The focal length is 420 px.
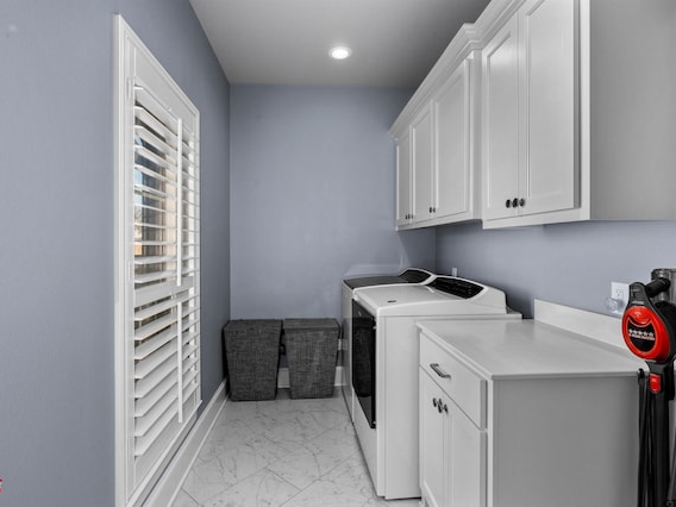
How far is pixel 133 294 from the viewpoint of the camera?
1.61 meters

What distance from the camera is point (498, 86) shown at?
1.88 m

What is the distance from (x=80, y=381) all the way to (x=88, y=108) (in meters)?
0.84

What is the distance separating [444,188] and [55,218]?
2001mm

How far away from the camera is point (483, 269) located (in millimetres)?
2795

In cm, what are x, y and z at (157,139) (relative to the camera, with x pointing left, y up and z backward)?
(79, 50, -183)

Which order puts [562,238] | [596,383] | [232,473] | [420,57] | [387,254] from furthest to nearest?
[387,254], [420,57], [232,473], [562,238], [596,383]

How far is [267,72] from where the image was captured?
346cm

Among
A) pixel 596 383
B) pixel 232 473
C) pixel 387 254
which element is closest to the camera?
pixel 596 383

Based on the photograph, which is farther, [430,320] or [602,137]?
[430,320]

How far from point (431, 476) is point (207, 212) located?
2.10m

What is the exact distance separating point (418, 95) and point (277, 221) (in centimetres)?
161

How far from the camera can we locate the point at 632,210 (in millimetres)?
1343

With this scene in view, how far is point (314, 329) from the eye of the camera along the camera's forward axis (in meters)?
3.45

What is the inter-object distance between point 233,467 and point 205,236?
1.44m

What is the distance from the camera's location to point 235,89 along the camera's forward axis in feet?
12.2

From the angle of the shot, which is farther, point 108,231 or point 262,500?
point 262,500

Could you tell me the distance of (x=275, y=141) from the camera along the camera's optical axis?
376 cm

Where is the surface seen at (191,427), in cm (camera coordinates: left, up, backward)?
(88, -105, -251)

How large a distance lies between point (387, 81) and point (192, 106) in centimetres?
192

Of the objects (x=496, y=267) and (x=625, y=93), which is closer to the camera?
(x=625, y=93)

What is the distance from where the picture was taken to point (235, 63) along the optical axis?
3.29 metres

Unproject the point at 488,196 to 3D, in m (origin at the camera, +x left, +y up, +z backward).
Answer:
(-0.70, 0.26, -1.99)
